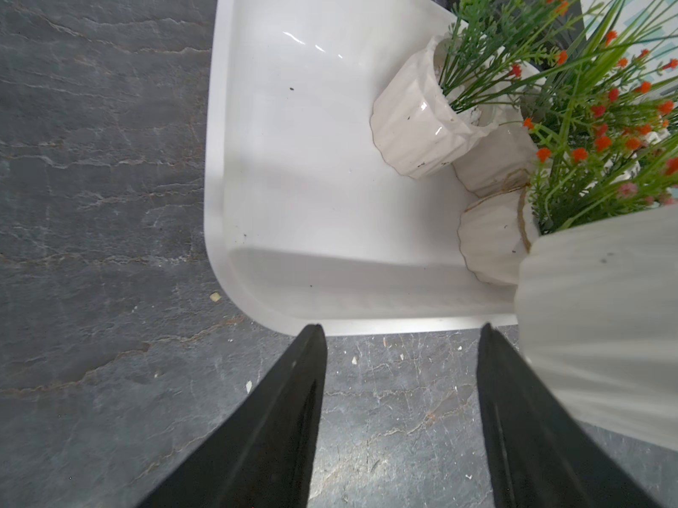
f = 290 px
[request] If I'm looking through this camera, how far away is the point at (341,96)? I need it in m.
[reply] It's 0.281 metres away.
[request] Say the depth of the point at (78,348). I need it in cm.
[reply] 15.9 centimetres.
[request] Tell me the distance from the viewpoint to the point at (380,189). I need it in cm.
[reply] Depth: 28.6 centimetres.
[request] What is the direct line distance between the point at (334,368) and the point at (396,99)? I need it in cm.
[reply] Roughly 22.1 centimetres in a straight line.
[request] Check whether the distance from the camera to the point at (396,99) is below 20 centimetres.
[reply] no
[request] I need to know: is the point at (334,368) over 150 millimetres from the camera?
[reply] yes
